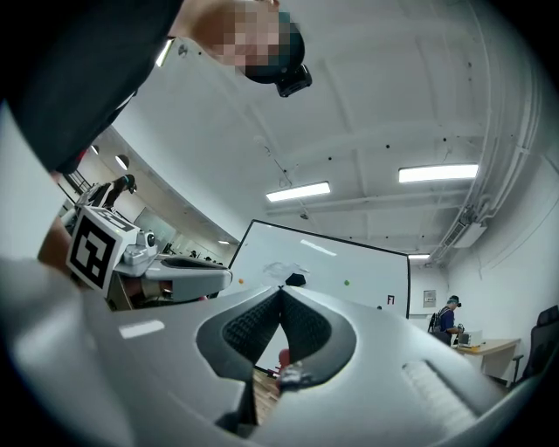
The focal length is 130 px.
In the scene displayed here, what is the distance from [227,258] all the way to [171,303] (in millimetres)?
5678

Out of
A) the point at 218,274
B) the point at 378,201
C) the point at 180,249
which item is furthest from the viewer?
the point at 180,249

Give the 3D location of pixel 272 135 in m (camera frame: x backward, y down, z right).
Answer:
(-2.394, -1.735, -0.167)

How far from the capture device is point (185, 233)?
4977mm

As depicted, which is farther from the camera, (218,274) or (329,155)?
(329,155)

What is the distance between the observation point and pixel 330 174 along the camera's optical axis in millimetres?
2676

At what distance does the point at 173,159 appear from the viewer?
3.038 m

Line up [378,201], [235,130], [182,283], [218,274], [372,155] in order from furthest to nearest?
[378,201]
[235,130]
[372,155]
[218,274]
[182,283]

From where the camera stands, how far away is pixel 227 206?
459.7cm

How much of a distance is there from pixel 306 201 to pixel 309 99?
230.2 centimetres

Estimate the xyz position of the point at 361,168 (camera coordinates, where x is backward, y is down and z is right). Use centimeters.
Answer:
(-228.7, -104.1, 159.5)

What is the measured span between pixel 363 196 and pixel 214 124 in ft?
12.217

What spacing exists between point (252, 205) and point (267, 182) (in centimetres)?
131.6

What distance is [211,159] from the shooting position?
3157 mm

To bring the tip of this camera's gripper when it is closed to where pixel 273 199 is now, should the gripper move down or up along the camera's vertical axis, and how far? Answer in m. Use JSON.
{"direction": "up", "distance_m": 0.484}

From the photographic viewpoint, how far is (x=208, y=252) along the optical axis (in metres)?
5.174

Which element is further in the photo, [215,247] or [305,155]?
[215,247]

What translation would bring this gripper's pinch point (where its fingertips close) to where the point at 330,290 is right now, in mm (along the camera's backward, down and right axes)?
(-578, 349, 294)

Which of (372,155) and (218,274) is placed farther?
(372,155)

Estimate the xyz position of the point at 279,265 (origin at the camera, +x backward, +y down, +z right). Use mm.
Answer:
(-798, 281, -8)

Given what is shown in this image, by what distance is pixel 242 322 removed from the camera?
0.195 feet

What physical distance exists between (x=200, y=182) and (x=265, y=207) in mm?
2309

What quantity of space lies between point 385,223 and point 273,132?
11.471ft

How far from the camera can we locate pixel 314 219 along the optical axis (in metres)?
3.893

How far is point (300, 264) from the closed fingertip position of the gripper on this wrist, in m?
0.735

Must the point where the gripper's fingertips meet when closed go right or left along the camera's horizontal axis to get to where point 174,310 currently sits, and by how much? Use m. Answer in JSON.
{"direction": "left", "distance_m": 0.045}

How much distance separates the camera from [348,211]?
3.138 m
